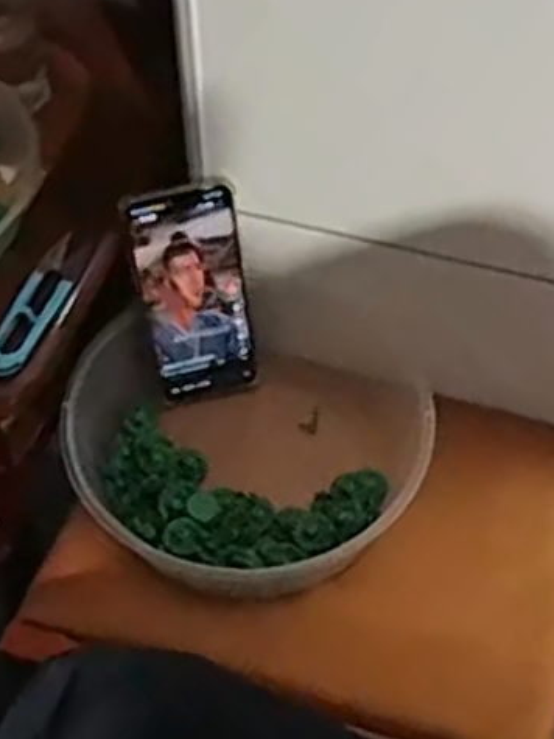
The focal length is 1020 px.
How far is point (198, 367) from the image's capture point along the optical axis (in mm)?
745

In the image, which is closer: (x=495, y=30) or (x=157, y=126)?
(x=495, y=30)

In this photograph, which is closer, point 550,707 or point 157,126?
point 550,707

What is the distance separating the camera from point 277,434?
0.748m

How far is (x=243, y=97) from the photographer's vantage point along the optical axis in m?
0.676

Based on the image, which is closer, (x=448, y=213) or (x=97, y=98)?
(x=448, y=213)

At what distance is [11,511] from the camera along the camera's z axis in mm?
703

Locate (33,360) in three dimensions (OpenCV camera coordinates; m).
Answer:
(-0.143, -0.005, 0.597)

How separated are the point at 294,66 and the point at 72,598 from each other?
0.376 metres

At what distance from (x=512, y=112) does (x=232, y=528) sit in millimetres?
318

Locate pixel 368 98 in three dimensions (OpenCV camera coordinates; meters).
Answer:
(0.058, -0.171, 0.668)

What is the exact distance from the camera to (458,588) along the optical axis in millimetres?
670

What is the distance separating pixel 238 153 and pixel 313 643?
327 mm

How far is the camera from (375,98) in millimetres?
666

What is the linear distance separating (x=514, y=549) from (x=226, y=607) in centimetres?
19.9

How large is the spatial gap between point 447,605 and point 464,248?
237 mm

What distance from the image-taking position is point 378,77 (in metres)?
0.662

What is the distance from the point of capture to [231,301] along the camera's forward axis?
72.2 cm

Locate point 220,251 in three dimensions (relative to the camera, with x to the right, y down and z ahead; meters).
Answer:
(-0.039, -0.079, 0.699)

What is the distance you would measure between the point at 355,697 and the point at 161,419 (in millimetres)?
242

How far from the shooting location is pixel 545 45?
0.620 m
